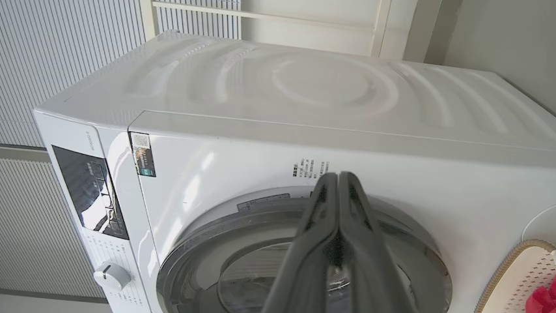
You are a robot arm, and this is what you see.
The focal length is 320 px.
pixel (x=41, y=218) depth (from camera): 2018 mm
pixel (x=7, y=164) farther than pixel (x=413, y=89) by: 1168 mm
distance camera to pixel (x=298, y=146): 460 mm
pixel (x=415, y=84) to pixel (x=514, y=14) dist: 415 mm
distance from camera to pixel (x=514, y=14): 788 mm
pixel (x=415, y=84) z-depth: 701 mm
